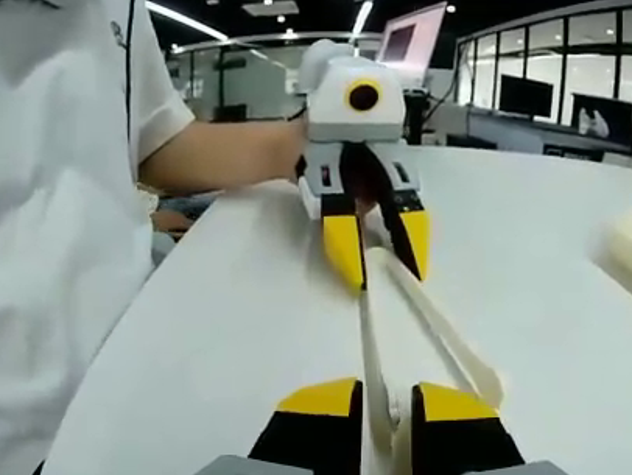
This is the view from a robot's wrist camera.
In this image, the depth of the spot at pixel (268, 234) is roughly 28 cm.
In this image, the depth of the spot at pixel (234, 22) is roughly 472 cm.
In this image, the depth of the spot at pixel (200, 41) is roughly 475 cm.
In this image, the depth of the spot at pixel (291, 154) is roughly 34 cm.
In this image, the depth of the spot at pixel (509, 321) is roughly 16 cm.
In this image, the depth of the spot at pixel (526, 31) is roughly 352 cm.
